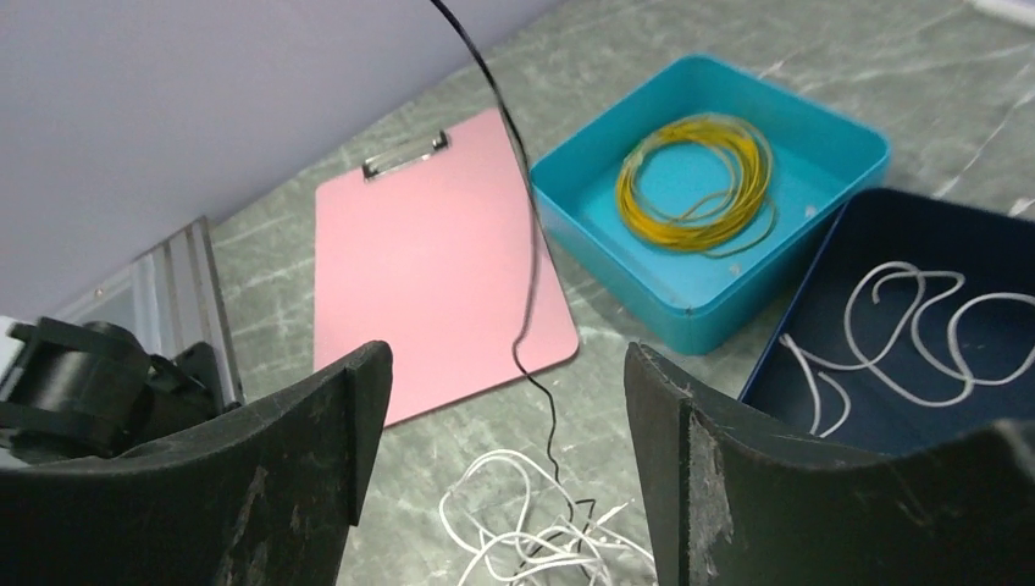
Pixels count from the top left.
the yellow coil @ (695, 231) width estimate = 5 inches.
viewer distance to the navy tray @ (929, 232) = 12 inches.
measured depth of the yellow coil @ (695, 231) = 15 inches.
